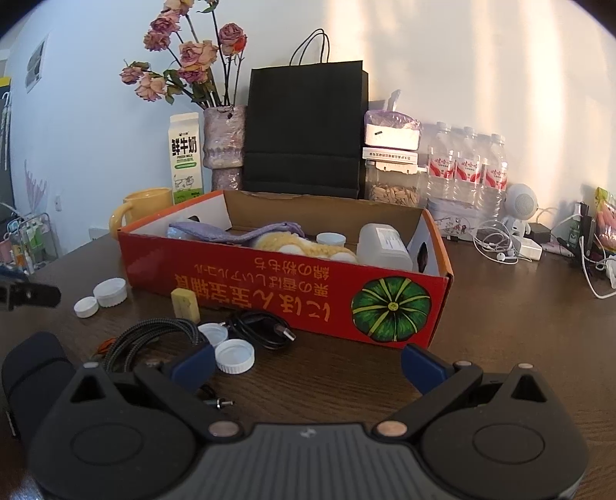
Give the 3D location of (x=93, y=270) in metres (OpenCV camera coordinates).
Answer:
(-0.322, -0.010, 0.338)

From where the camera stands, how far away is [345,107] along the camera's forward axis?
0.473 m

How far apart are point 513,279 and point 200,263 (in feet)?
1.374

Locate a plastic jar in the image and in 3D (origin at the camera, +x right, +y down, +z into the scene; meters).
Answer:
(383,246), at (0.065, -0.027, 0.244)

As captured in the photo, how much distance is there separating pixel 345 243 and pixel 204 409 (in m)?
0.389

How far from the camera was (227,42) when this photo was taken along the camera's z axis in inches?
15.97

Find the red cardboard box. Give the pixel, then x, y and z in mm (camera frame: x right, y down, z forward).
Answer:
(269, 277), at (-31, 0, 224)

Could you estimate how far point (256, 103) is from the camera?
52.7 centimetres

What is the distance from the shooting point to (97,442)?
40 millimetres

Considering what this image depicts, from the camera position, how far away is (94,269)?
341mm

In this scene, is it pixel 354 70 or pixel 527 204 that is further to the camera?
pixel 527 204

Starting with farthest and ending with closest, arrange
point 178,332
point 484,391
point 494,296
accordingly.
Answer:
1. point 494,296
2. point 178,332
3. point 484,391

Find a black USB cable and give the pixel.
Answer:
(266, 330)

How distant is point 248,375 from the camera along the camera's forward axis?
194mm

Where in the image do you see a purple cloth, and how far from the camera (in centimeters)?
[206,231], 27.5 centimeters

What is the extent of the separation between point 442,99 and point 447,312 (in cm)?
50.8

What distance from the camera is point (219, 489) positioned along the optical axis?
37mm

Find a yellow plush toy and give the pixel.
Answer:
(300, 246)

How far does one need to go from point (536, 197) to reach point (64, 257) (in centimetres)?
96.4

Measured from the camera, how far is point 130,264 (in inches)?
10.88

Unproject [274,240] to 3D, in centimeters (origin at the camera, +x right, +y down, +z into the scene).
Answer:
(-3.1, -3.3, 25.3)

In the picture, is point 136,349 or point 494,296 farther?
point 494,296
